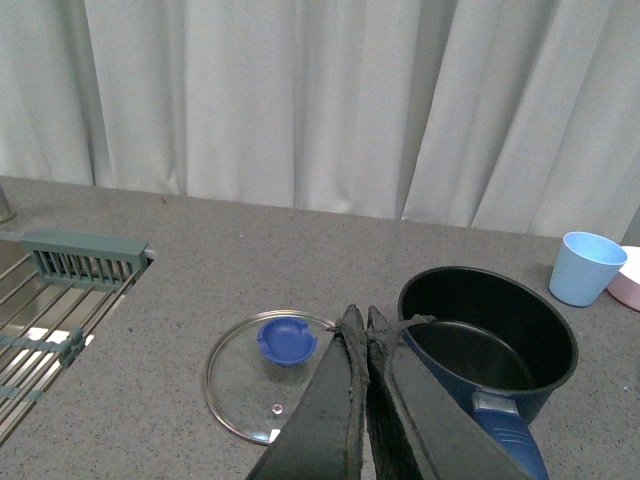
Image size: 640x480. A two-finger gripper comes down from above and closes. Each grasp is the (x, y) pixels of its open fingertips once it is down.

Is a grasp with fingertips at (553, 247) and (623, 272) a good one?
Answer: Yes

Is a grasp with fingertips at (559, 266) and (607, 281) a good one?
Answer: No

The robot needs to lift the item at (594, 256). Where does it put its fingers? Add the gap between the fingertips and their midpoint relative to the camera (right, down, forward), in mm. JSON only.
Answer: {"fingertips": [[550, 252], [623, 280]], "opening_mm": 90, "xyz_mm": [361, 26, 537]}

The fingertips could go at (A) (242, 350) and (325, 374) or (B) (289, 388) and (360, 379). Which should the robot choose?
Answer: A

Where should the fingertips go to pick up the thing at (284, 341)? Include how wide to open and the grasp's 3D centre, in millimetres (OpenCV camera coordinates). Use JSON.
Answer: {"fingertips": [[247, 358], [325, 358]], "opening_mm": 80, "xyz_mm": [-34, 115, 410]}

